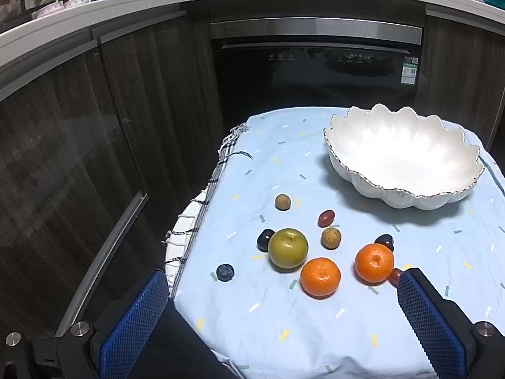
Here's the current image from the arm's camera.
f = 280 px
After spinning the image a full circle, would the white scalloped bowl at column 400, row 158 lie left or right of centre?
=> right
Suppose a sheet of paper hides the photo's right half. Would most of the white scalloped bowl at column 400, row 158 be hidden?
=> yes
